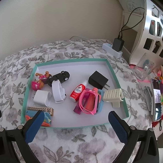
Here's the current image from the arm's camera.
**The pink watch @ (90, 102) is how far from the tray @ (114, 77) (cm)?**
Around 12.8 centimetres.

**The spot at pixel (112, 27) is how far from the spot at pixel (123, 82) (cm)?**
Around 45.7 centimetres.

**The spot at pixel (93, 115) is how far from the spot at pixel (136, 113) (cm)?**
Around 15.4 centimetres.

